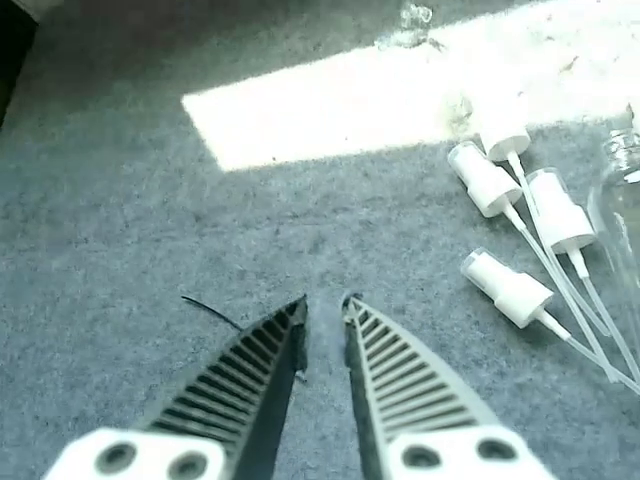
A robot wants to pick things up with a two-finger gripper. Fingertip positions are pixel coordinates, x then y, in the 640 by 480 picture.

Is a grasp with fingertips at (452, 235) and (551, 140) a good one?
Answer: Yes

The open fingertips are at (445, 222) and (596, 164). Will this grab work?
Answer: Yes

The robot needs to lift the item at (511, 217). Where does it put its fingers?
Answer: [[454, 219], [602, 195]]

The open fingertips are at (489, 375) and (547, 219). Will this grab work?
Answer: No

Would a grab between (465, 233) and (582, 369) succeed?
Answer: Yes

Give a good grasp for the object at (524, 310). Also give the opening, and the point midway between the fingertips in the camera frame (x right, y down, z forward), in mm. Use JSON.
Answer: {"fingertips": [[444, 272], [599, 320]], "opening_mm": 72, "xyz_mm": [95, 27, 220]}

